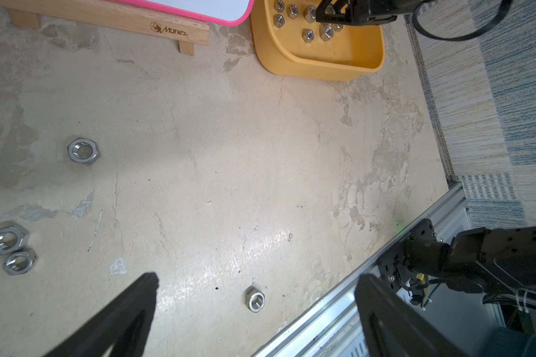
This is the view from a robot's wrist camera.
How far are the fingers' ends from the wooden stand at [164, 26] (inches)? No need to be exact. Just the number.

10

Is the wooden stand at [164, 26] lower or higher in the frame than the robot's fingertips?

higher

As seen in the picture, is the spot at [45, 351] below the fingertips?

yes

